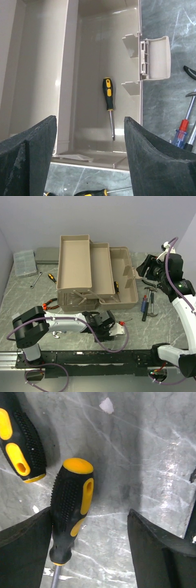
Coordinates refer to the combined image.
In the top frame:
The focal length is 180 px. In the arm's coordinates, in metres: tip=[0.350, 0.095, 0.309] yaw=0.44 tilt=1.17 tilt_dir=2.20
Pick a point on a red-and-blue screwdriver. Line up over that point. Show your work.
Red-and-blue screwdriver: pixel (183, 130)
Where the gripper would land: (145, 134)
Offset right in the picture ≈ 0.080 m
Offset up in the picture ≈ 0.006 m
Picture right, in the arm's axes = (cos(yaw), sin(yaw)) = (cos(0.44), sin(0.44)) = (0.905, 0.426)
Picture up, in the arm's axes = (-sin(yaw), cos(yaw)) = (-0.426, 0.905)
Move = offset right × picture right + offset up × picture up = 0.080 × (0.905, 0.426) + 0.006 × (-0.426, 0.905) = (0.070, 0.040) m
New position = tip + move = (0.350, 0.095) + (0.070, 0.040) = (0.420, 0.135) m
Distance to move = √(0.070² + 0.040²) = 0.081 m
Lined up before the move (within 0.02 m)? 0.081 ≥ 0.02, so no
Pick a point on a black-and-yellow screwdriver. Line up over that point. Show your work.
Black-and-yellow screwdriver: pixel (108, 96)
Where the gripper would land: (145, 134)
Offset right in the picture ≈ -0.080 m
Offset up in the picture ≈ 0.095 m
Picture right, in the arm's axes = (cos(yaw), sin(yaw)) = (cos(0.44), sin(0.44)) = (0.905, 0.426)
Picture up, in the arm's axes = (-sin(yaw), cos(yaw)) = (-0.426, 0.905)
Move = offset right × picture right + offset up × picture up = -0.080 × (0.905, 0.426) + 0.095 × (-0.426, 0.905) = (-0.113, 0.052) m
New position = tip + move = (0.350, 0.095) + (-0.113, 0.052) = (0.237, 0.147) m
Distance to move = √((-0.113)² + 0.052²) = 0.124 m
Lined up before the move (within 0.02 m)? 0.124 ≥ 0.02, so no
